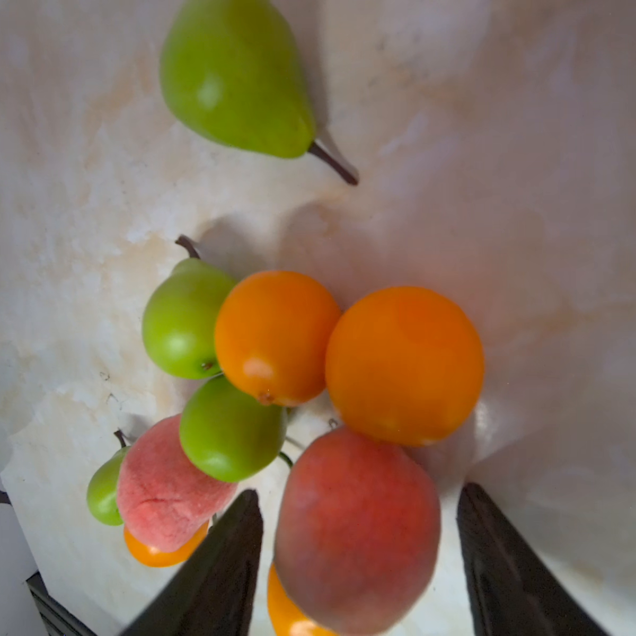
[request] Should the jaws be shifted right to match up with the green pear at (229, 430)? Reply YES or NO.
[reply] NO
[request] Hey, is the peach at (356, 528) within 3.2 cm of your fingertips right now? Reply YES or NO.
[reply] YES
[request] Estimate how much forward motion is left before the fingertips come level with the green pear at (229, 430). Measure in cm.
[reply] 1.3
